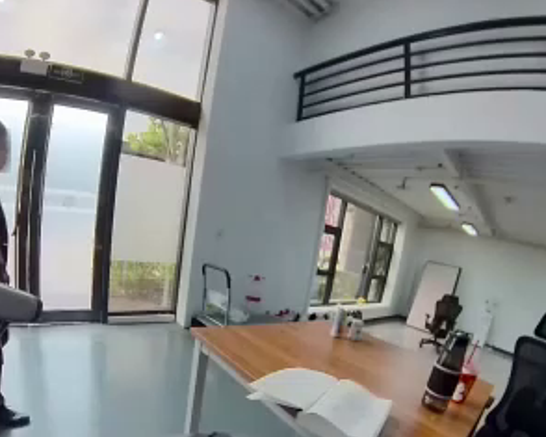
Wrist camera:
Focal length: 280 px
Along the viewing direction, how far away is pixel (x=307, y=149)? Answer in m. Reply in plain English.
Answer: Pixel (x=307, y=149) sits 3.82 metres from the camera.
Looking at this photo, what's the depth of pixel (x=379, y=114)? Answer in m. Reply in plain English.
Answer: The photo places pixel (x=379, y=114) at a depth of 3.10 metres.
Give the range difference of pixel (x=309, y=168) relative to pixel (x=134, y=404). Answer in m. Reply in plain English.
Answer: The distance from the camera to pixel (x=309, y=168) exceeds that to pixel (x=134, y=404) by 3.02 metres.
Where along the depth axis is pixel (x=195, y=419), counting from the camera? Answer in m. Reply in plain English.
Answer: The photo places pixel (x=195, y=419) at a depth of 1.01 metres.
How much distance separates the camera from pixel (x=294, y=328)? Answer in m. Reply in plain English.
Answer: The distance between the lens and pixel (x=294, y=328) is 1.41 metres.
Looking at this photo, what's the depth of pixel (x=119, y=201)? Answer in m. Reply in plain English.
Answer: The distance from the camera to pixel (x=119, y=201) is 2.93 metres.
How far off is pixel (x=195, y=419) from pixel (x=307, y=149)? Answer in m. Reply in plain English.
Answer: Taking depth into account, pixel (x=307, y=149) and pixel (x=195, y=419) are 3.42 metres apart.
